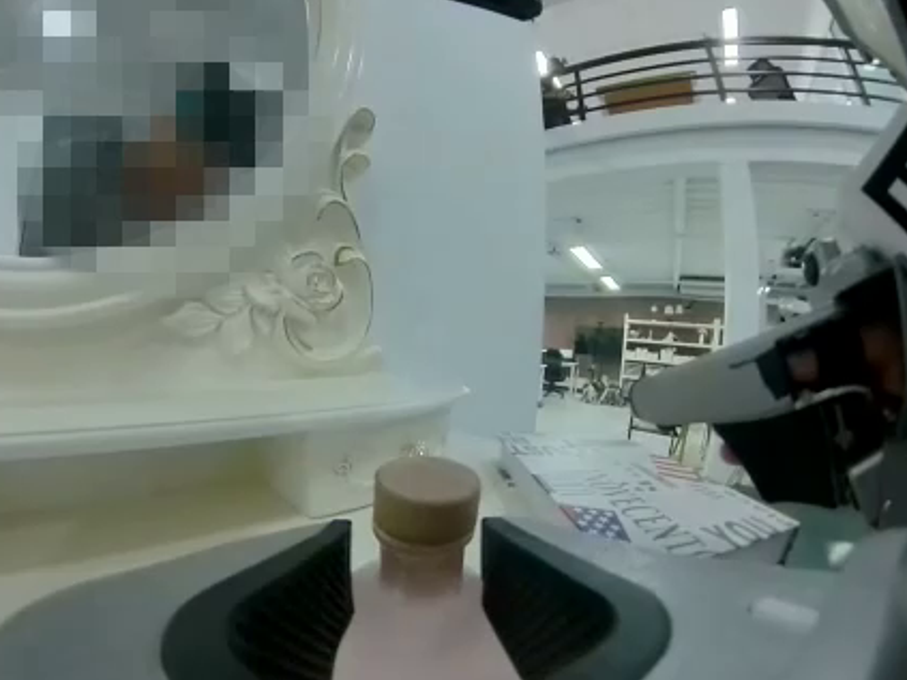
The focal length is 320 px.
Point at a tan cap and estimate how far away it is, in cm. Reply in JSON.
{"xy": [423, 498], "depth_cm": 9.7}
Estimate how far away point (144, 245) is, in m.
0.206
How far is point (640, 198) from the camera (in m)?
2.949
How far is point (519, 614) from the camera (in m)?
0.080
